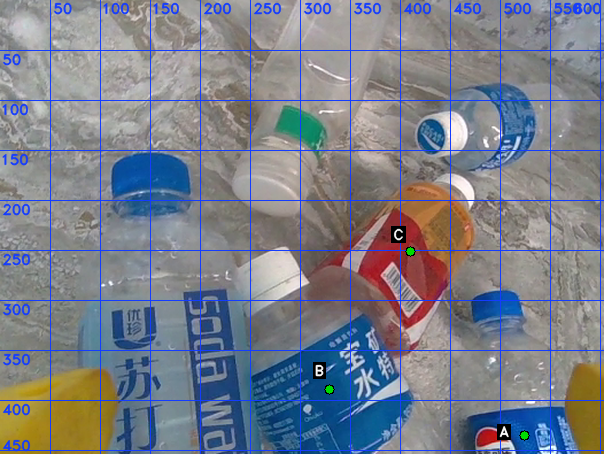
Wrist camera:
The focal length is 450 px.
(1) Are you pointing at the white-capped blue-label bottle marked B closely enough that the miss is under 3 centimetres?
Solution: no
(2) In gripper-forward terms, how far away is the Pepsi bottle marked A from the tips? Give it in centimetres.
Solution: 9.0 centimetres
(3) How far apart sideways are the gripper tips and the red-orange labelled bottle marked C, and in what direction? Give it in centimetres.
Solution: right 3.6 centimetres
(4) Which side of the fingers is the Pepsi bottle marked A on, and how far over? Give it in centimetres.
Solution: right 9.5 centimetres
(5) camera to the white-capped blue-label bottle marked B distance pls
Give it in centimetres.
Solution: 16.9 centimetres
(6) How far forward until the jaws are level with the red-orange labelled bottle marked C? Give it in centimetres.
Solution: 12.5 centimetres
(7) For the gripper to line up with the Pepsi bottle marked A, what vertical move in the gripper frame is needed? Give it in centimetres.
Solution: down 12.3 centimetres
